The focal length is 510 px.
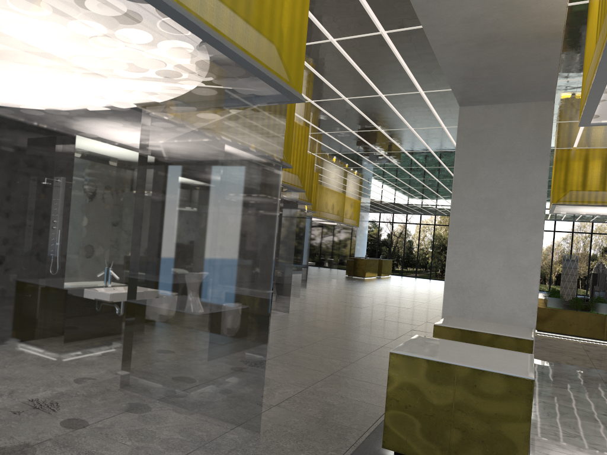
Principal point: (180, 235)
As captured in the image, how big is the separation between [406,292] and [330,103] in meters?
19.1

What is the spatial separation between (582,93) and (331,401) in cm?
525

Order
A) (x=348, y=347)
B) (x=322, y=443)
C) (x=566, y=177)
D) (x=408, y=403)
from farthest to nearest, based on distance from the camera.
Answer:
1. (x=566, y=177)
2. (x=348, y=347)
3. (x=322, y=443)
4. (x=408, y=403)

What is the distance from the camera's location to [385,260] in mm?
44005

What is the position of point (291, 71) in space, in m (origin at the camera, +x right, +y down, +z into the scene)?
(1.22, -1.80, 5.56)

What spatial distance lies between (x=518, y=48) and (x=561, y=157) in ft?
36.1

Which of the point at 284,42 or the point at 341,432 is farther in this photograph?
the point at 341,432

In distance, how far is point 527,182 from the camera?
32.3ft

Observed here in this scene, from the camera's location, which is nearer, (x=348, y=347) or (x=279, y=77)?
(x=279, y=77)

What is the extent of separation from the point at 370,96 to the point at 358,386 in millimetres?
7243

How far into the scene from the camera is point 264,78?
5.11 metres

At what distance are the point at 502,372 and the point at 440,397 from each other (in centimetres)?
63

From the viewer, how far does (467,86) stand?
9.27m

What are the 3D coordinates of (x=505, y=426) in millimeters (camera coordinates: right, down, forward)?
(3101, 1832, 4832)

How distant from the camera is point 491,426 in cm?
490

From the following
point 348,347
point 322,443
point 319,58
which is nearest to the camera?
point 322,443

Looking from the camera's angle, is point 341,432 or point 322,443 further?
point 341,432

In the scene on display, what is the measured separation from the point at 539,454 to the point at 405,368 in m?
2.24

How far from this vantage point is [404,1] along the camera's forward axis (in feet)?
24.4

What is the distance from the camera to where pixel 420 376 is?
208 inches

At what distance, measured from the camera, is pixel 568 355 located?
41.8ft

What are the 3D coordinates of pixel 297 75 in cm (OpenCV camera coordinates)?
(133, -180, 571)

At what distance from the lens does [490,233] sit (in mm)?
10159
